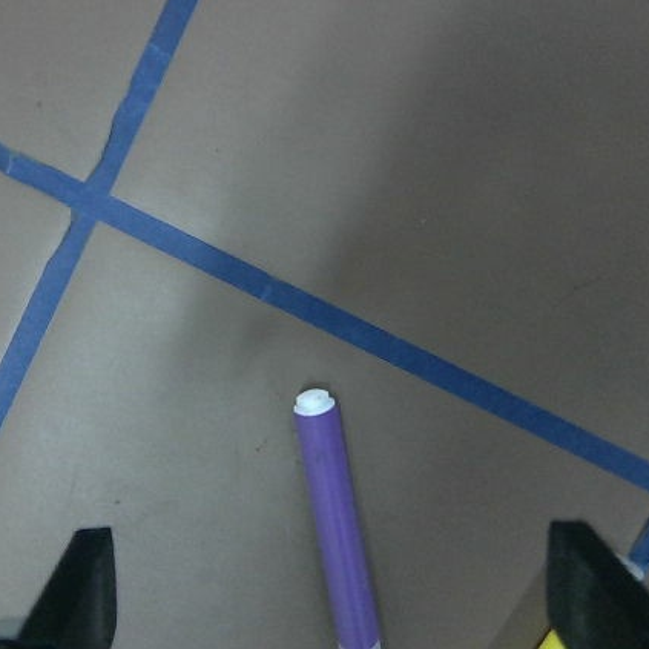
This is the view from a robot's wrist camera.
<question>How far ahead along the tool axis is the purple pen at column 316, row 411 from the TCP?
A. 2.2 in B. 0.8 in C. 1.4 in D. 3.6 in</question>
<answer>D</answer>
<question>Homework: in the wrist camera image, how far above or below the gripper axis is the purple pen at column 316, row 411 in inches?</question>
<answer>up: 0.1 in</answer>
